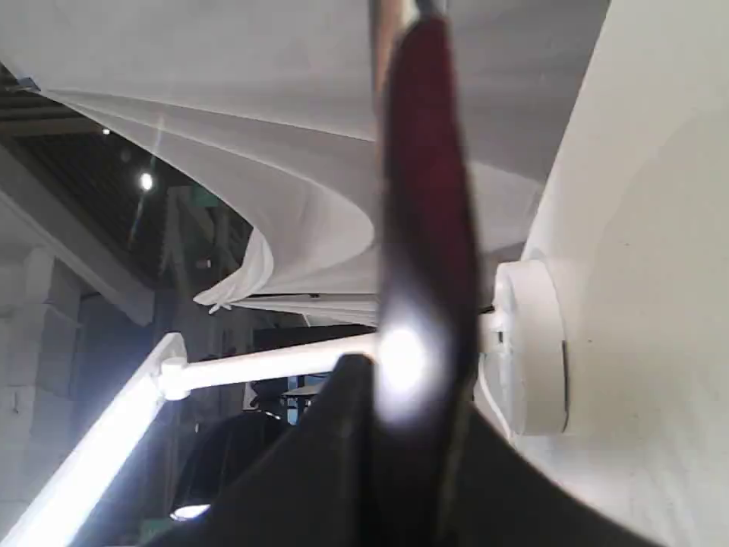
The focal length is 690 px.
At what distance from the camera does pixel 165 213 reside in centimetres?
597.0

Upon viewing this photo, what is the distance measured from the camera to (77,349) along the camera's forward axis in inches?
199.92

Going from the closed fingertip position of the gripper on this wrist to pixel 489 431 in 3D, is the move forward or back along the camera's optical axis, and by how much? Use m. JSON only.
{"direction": "back", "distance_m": 0.034}

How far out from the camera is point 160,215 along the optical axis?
5.853 metres

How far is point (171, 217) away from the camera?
607.9cm

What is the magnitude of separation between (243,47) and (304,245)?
0.982 m

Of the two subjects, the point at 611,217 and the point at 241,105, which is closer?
the point at 611,217

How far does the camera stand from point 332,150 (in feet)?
6.576

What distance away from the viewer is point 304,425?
0.089 m

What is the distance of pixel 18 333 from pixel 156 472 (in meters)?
1.577

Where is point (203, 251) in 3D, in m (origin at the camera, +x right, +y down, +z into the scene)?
(-1.515, -0.215, 6.521)

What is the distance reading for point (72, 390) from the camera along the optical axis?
5.017m

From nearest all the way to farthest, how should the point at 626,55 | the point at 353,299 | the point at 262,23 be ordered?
the point at 626,55 → the point at 262,23 → the point at 353,299

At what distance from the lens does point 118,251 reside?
5.265m

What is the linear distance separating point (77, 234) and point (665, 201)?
490.3 centimetres

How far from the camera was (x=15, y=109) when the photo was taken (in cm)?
371.7

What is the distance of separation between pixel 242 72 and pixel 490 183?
88.5 centimetres

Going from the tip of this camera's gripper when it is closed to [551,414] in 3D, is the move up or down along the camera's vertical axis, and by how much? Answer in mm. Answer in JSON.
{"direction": "down", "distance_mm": 84}

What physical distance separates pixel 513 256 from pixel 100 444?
7.733ft

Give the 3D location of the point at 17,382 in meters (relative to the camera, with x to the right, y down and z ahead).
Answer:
(-2.243, 0.699, 4.602)

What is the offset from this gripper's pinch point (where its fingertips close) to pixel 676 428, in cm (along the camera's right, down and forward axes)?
(13.4, 4.6, 18.4)

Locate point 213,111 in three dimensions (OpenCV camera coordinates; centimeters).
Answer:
(-40.2, -43.1, 181.3)

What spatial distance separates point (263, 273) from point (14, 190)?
7.078 ft

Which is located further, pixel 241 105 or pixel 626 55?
pixel 241 105

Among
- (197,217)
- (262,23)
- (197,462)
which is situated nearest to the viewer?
(262,23)

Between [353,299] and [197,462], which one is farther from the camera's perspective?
[197,462]

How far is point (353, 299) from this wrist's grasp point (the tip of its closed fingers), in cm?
283.7
